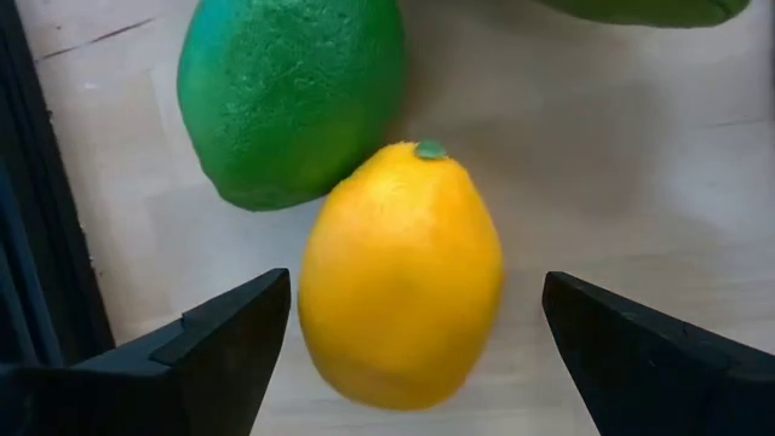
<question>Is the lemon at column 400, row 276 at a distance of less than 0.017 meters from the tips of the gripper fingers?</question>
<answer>no</answer>
